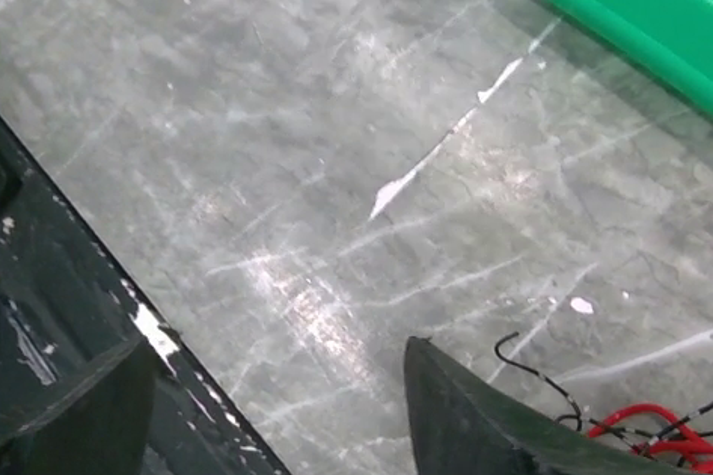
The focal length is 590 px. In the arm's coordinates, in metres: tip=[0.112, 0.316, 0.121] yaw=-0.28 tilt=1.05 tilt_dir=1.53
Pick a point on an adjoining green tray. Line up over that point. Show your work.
Adjoining green tray: at (688, 17)
Where the gripper would land: (386, 351)
Offset right in the image ≈ 0.109 m
Offset up in the image ≈ 0.103 m
Image right, in the arm's axes = (cos(yaw), sin(yaw)) = (cos(-0.28), sin(-0.28)) = (0.961, -0.276)
Image up, in the arm's axes = (-sin(yaw), cos(yaw)) = (0.276, 0.961)
Move = offset right × image right + offset up × image up = 0.109 × (0.961, -0.276) + 0.103 × (0.276, 0.961) = (0.133, 0.069) m
Goal = tip + move = (0.112, 0.316) + (0.133, 0.069) = (0.245, 0.385) m
Length of the move = √(0.133² + 0.069²) = 0.150 m
Lined up to begin with (within 0.02 m)? 0.150 ≥ 0.02, so no
